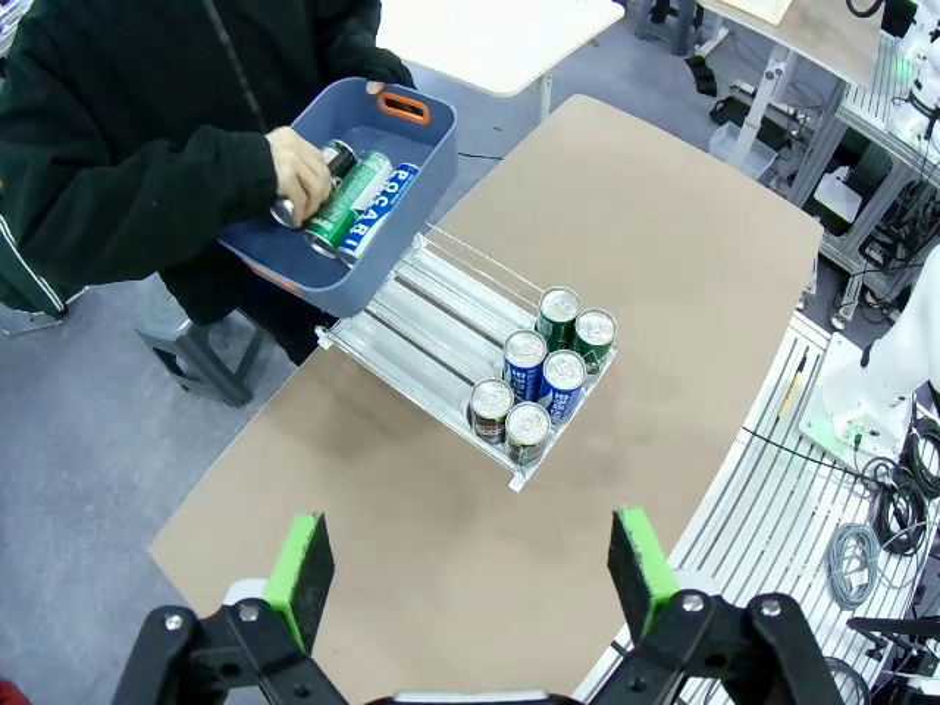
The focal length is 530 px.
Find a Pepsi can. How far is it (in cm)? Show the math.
Pixel: (563, 373)
Opposite edges: (541, 385), (580, 390)
Size in pixels = sqrt((580 - 541)^2 + (390 - 385)^2) = 39 px
Real size: about 4.7 cm
Depth = focal length * real size / size in pixels = 530 * 4.7 / 39 = 63.9 cm
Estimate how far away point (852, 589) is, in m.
0.690
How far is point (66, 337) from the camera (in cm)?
188.5
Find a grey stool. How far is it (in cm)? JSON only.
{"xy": [178, 341], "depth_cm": 137.7}
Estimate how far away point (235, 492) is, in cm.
70.3
